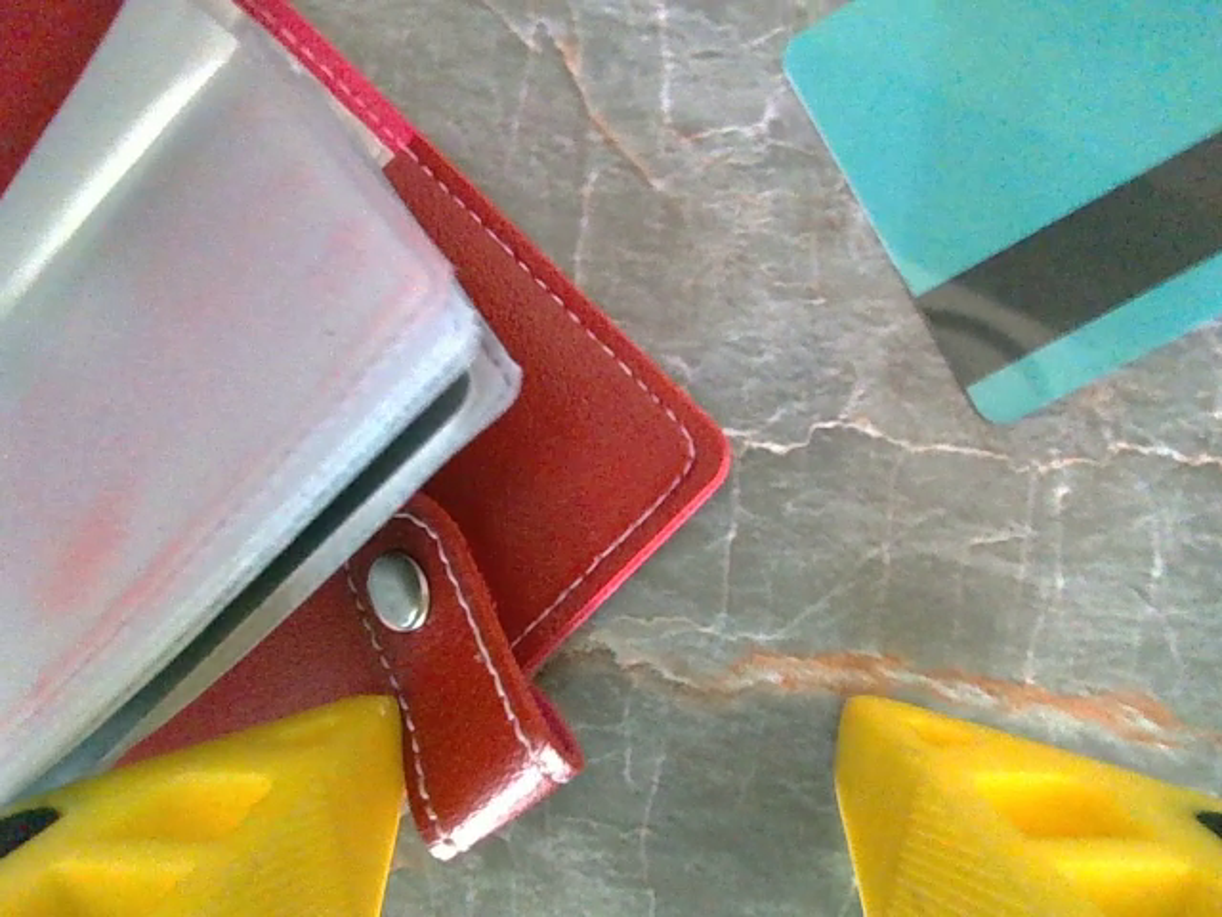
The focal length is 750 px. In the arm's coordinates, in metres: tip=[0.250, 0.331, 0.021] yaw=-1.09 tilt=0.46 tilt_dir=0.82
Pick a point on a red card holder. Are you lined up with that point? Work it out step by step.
Red card holder: pixel (545, 514)
Going straight down, the gripper lands at: (627, 720)
Offset right in the image ≈ -0.008 m
Offset up in the image ≈ 0.027 m
Image right, in the arm's axes = (cos(yaw), sin(yaw)) = (cos(-1.09), sin(-1.09)) = (0.462, -0.887)
Image up, in the arm's axes = (-sin(yaw), cos(yaw)) = (0.887, 0.462)
Move = offset right * image right + offset up * image up = -0.008 * (0.462, -0.887) + 0.027 * (0.887, 0.462) = (0.020, 0.020) m
Goal = tip + move = (0.250, 0.331) + (0.020, 0.020) = (0.270, 0.351) m
Length of the move = sqrt(0.020^2 + 0.020^2) = 0.028 m
Lined up (within 0.02 m)? 0.028 >= 0.02, so no
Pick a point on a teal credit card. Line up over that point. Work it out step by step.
Teal credit card: pixel (1028, 148)
Going straight down, the gripper lands at: (627, 720)
Offset right in the image ≈ 0.050 m
Offset up in the image ≈ 0.071 m
Image right, in the arm's axes = (cos(yaw), sin(yaw)) = (cos(-1.09), sin(-1.09)) = (0.462, -0.887)
Image up, in the arm's axes = (-sin(yaw), cos(yaw)) = (0.887, 0.462)
Move = offset right * image right + offset up * image up = 0.050 * (0.462, -0.887) + 0.071 * (0.887, 0.462) = (0.086, -0.012) m
Goal = tip + move = (0.250, 0.331) + (0.086, -0.012) = (0.336, 0.319) m
Length of the move = sqrt(0.086^2 + (-0.012)^2) = 0.087 m
Lined up already (within 0.02 m)? 0.087 >= 0.02, so no
